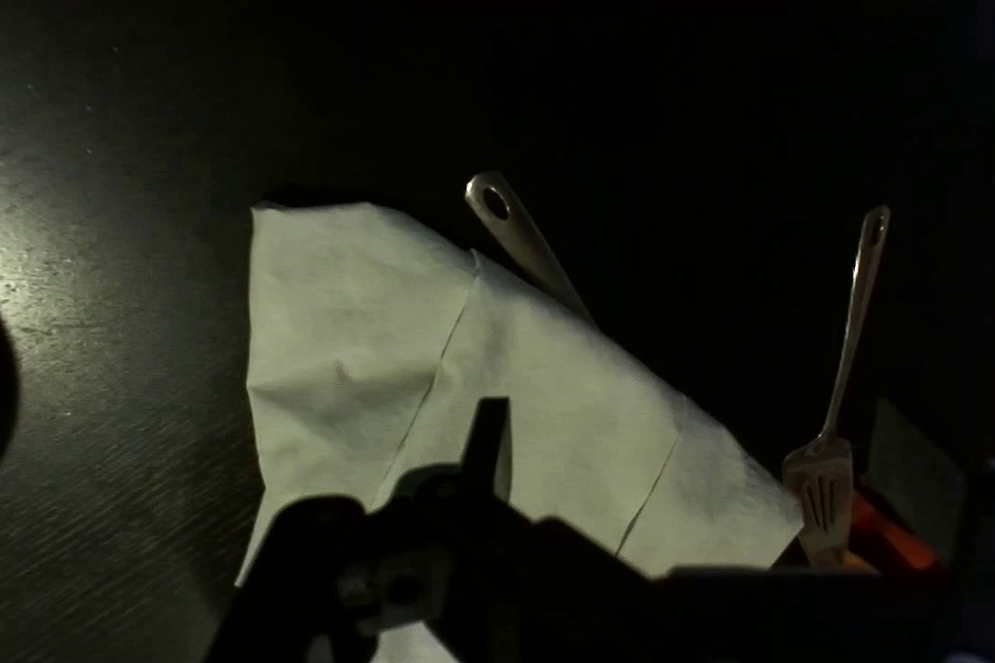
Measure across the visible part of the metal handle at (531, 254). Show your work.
Actual size: about 8.5 cm
Edge pixels: (475, 175), (572, 311)
Size in pixels = sqrt((572 - 475)^2 + (311 - 175)^2) = 167 px
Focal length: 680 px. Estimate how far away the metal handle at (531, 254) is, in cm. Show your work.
Distance = focal length * actual size / size in pixels = 680 * 8.5 / 167 = 34.6 cm
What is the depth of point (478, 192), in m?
0.307
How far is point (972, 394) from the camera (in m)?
0.506
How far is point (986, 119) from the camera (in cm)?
40.9
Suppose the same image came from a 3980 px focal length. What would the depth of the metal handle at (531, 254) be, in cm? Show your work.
Distance = focal length * actual size / size in pixels = 3980 * 8.5 / 167 = 202.6 cm
